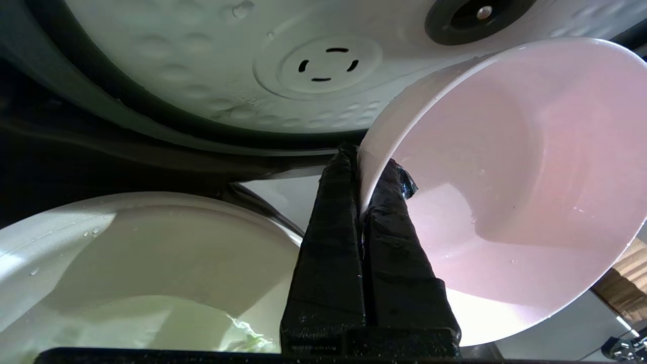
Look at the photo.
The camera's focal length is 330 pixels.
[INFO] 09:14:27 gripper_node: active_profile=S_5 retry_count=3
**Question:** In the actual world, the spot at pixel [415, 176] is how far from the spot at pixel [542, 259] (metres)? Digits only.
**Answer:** 0.081

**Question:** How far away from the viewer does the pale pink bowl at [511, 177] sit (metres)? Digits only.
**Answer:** 0.172

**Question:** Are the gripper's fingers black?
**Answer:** Yes, the gripper's fingers are black.

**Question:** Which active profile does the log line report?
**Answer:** S_5

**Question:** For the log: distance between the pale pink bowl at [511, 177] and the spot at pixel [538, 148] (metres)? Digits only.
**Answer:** 0.019

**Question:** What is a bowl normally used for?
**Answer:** A bowl is normally used for holding food or liquids.

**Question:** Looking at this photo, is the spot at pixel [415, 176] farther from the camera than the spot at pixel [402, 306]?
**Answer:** yes

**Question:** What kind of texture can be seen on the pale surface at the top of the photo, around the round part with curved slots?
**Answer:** It has a pattern of raised, rounded bumps.

